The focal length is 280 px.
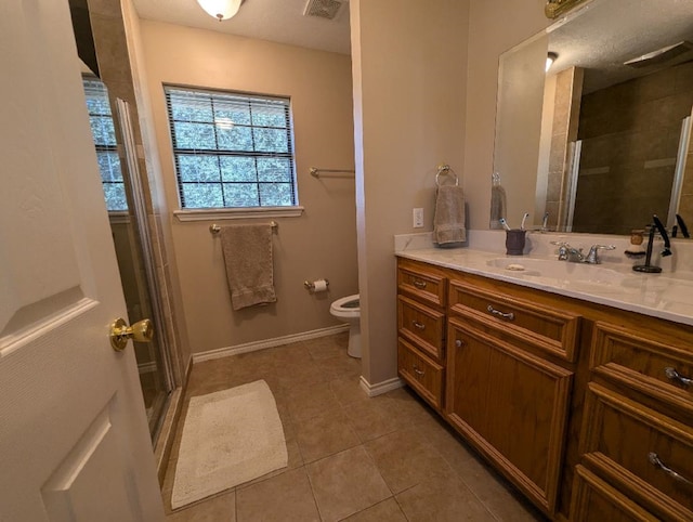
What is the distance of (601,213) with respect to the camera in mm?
1256

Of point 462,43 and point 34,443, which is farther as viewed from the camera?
point 462,43

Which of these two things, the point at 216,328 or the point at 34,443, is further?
the point at 216,328

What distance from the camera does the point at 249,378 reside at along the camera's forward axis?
2082 millimetres

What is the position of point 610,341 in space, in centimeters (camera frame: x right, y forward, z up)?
(73, 78, -22)

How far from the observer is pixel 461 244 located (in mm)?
1854

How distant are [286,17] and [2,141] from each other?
2220mm

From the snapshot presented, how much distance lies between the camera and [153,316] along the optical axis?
5.63ft

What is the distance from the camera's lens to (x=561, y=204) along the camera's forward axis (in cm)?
140

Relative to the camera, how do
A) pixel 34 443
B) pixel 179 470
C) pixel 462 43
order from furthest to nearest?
pixel 462 43
pixel 179 470
pixel 34 443

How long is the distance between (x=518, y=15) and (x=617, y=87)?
68 cm

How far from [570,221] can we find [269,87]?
228cm

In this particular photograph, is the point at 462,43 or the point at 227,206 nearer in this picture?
the point at 462,43

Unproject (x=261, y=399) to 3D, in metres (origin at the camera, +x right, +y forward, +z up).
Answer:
(-0.56, 1.84, -0.90)

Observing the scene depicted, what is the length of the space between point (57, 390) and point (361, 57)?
1743mm

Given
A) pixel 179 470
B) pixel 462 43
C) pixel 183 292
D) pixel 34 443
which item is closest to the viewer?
pixel 34 443

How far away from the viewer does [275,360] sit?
91.8 inches

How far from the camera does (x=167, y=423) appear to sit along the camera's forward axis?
61.8 inches

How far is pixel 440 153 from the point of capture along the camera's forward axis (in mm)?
1780

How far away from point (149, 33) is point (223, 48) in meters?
0.46

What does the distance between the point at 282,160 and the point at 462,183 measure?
1491 mm

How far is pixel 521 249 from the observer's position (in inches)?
59.1

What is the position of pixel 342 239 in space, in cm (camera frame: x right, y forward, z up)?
(-4, 269, 20)
